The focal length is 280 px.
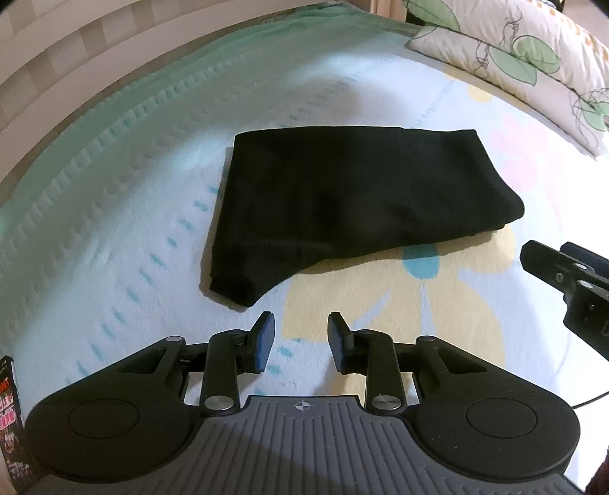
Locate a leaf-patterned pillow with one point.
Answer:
[532, 57]

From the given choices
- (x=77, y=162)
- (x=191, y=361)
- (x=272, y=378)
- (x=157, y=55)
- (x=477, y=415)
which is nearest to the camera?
(x=477, y=415)

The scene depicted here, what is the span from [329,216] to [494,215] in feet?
0.565

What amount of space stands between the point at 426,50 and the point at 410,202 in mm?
589

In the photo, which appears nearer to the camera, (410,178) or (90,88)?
(410,178)

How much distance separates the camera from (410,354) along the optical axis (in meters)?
0.088

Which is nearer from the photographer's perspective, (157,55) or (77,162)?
(77,162)

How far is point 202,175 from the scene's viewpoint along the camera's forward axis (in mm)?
300

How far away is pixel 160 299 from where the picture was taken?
22.1 centimetres

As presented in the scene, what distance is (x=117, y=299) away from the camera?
0.719 ft

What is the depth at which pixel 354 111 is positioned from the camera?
0.374 metres

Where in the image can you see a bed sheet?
[114, 236]

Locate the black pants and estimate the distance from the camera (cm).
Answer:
(342, 190), 25.8 cm

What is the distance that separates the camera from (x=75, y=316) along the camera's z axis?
0.208m

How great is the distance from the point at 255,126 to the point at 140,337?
0.291 metres

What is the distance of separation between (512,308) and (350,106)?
349mm

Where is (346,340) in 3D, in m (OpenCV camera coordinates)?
(0.017, 0.034, 0.101)

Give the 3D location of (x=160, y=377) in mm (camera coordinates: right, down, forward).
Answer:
(-39, 35, 66)

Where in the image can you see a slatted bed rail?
[57,76]

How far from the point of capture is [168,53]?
456 mm

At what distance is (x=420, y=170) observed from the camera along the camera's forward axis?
0.876 ft
